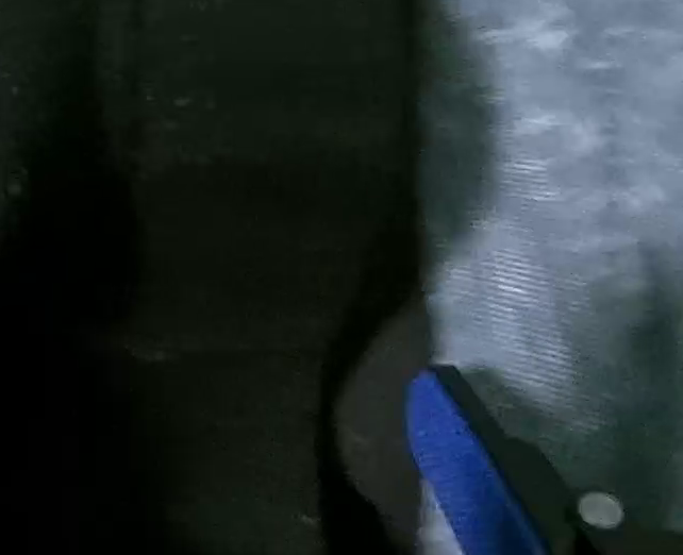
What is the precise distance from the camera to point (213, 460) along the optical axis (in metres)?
0.121

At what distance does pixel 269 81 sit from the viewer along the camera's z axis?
0.404ft

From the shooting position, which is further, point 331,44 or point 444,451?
point 331,44

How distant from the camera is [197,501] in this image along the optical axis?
0.392ft

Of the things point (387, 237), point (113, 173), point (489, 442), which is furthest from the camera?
point (387, 237)

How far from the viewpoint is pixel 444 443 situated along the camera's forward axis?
0.335 ft

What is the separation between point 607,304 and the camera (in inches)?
4.97

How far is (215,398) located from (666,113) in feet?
0.376

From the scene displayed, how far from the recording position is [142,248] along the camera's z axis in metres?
0.122

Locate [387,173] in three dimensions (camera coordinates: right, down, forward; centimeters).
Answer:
(1.0, -2.1, 13.4)

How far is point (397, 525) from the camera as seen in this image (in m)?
0.124

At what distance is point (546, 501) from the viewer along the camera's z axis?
79 mm

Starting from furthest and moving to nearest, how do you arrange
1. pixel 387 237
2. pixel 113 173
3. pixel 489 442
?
pixel 387 237 → pixel 113 173 → pixel 489 442

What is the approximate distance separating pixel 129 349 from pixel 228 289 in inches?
0.92

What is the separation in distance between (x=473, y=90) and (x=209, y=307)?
0.253 feet

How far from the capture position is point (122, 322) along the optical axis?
124 mm

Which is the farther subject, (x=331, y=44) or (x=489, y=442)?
(x=331, y=44)

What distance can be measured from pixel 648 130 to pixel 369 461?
0.301ft

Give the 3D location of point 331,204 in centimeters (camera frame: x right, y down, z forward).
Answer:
(-0.2, -1.4, 13.0)

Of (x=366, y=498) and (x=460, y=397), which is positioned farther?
(x=366, y=498)

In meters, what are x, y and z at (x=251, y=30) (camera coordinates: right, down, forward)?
(-0.017, -0.049, 0.122)

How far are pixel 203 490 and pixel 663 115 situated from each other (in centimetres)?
12.5

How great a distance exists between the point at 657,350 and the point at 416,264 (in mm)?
55
